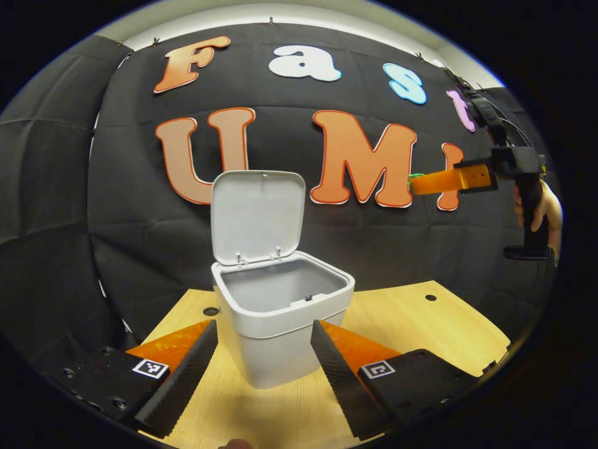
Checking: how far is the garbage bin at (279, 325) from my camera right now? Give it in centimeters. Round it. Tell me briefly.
From the lens, the garbage bin at (279, 325) is about 26 centimeters away.
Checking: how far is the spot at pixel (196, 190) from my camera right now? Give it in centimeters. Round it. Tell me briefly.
From the lens, the spot at pixel (196, 190) is about 61 centimeters away.
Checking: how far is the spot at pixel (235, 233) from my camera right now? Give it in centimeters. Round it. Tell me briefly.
From the lens, the spot at pixel (235, 233) is about 43 centimeters away.
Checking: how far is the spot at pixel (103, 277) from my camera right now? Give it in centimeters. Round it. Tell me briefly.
From the lens, the spot at pixel (103, 277) is about 53 centimeters away.
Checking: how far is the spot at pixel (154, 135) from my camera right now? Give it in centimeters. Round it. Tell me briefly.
From the lens, the spot at pixel (154, 135) is about 51 centimeters away.
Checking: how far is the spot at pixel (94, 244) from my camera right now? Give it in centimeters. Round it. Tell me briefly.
From the lens, the spot at pixel (94, 244) is about 49 centimeters away.
